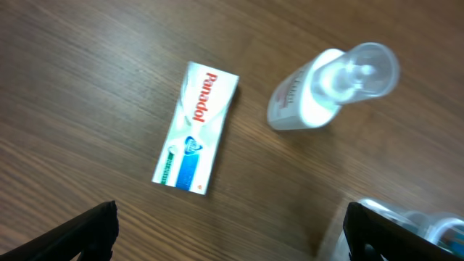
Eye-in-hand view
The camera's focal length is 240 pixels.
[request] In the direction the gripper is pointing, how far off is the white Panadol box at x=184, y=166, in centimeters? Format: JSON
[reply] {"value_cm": 11.2}
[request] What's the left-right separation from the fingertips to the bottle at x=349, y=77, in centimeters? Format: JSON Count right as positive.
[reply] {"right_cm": 6.3}
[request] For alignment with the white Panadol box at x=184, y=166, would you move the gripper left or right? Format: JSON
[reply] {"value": "left"}
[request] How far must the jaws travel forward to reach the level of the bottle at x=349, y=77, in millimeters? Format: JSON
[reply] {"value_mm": 56}
